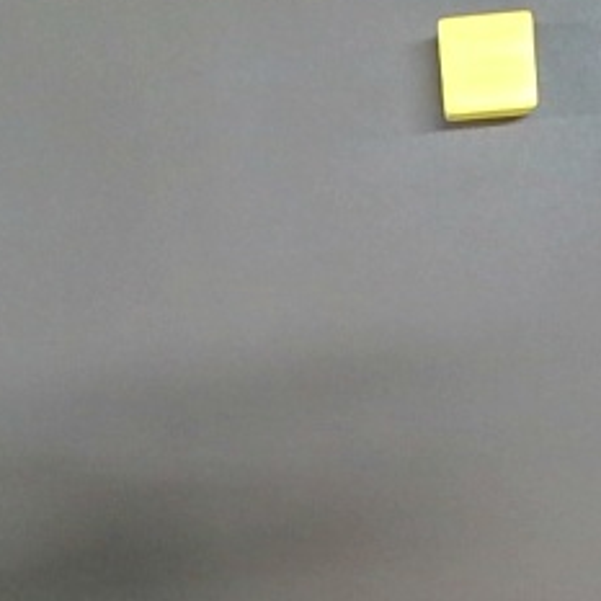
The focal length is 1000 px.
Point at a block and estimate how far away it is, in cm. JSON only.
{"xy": [486, 68], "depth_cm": 51.4}
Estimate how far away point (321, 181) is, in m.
0.576
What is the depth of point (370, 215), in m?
0.580
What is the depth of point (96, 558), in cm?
62.7
